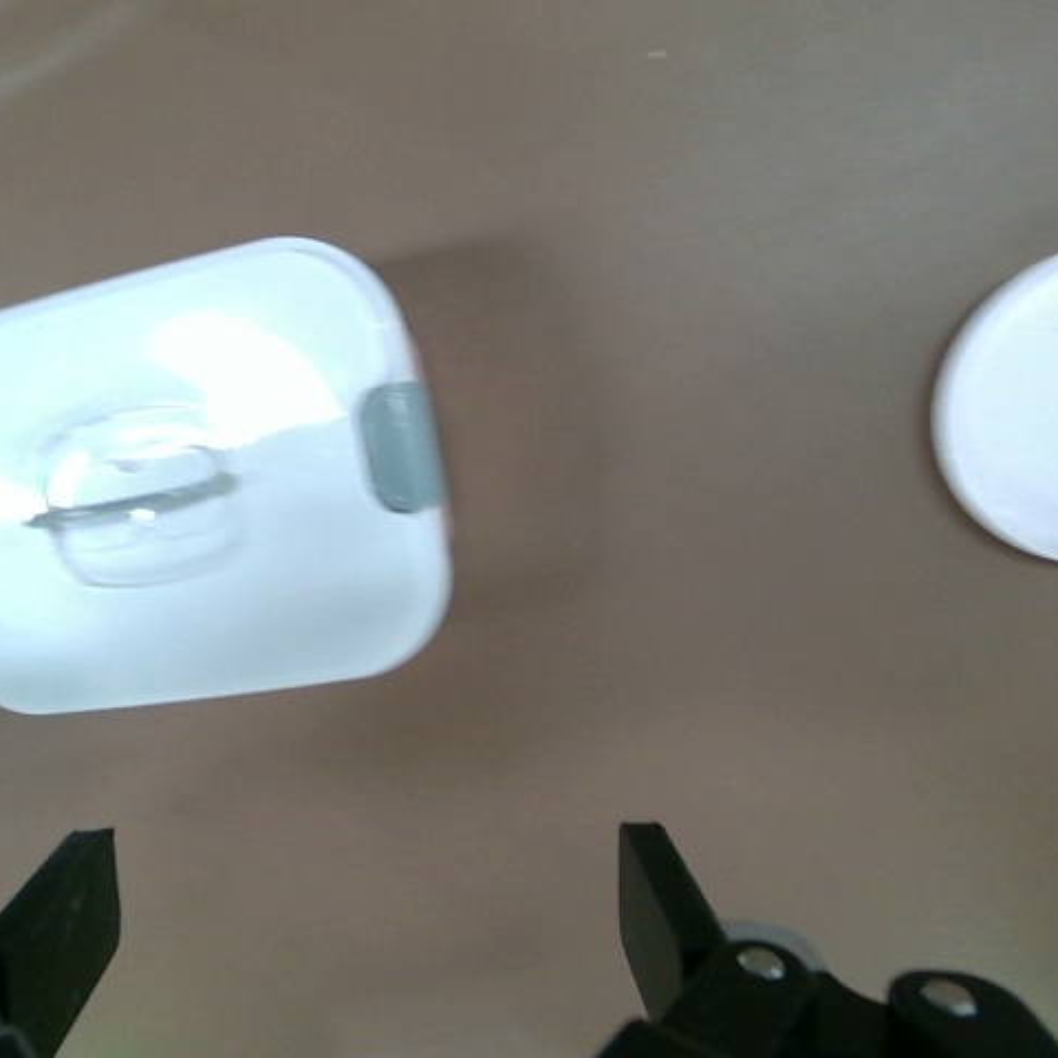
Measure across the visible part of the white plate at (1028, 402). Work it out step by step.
True size ≈ 16.2 cm
Opposite edges: (1028, 270), (1028, 549)
Size in pixels = 549 - 270 = 279 px
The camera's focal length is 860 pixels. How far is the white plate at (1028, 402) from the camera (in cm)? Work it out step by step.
Depth = focal length × true size / size in pixels = 860 × 16.2 / 279 = 49.9 cm
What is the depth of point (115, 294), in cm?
46.2
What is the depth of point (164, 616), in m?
0.493
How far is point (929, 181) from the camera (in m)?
0.496
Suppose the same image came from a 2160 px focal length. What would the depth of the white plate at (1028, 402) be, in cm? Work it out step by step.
Depth = focal length × true size / size in pixels = 2160 × 16.2 / 279 = 125.4 cm
